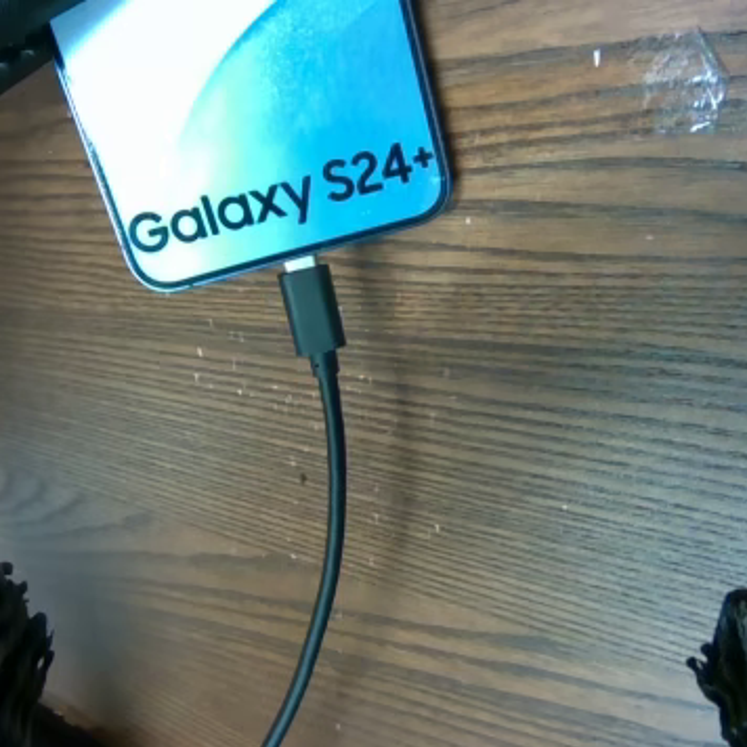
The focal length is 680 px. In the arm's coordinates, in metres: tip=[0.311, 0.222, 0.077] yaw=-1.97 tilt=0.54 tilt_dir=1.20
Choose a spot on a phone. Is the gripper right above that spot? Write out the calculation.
Phone: pixel (252, 103)
Going straight down, the gripper lands at: (575, 389)
Gap right in the image ≈ -0.070 m
Gap up in the image ≈ 0.062 m
Image right, in the arm's axes = (cos(yaw), sin(yaw)) = (cos(-1.97), sin(-1.97)) = (-0.389, -0.921)
Image up, in the arm's axes = (-sin(yaw), cos(yaw)) = (0.921, -0.389)
Move = gap right × image right + gap up × image up = -0.070 × (-0.389, -0.921) + 0.062 × (0.921, -0.389) = (0.084, 0.040) m
New position = tip + move = (0.311, 0.222) + (0.084, 0.040) = (0.395, 0.262) m
Length of the move = √(0.084² + 0.040²) = 0.093 m
Lined up (within 0.02 m)? 0.093 ≥ 0.02, so no
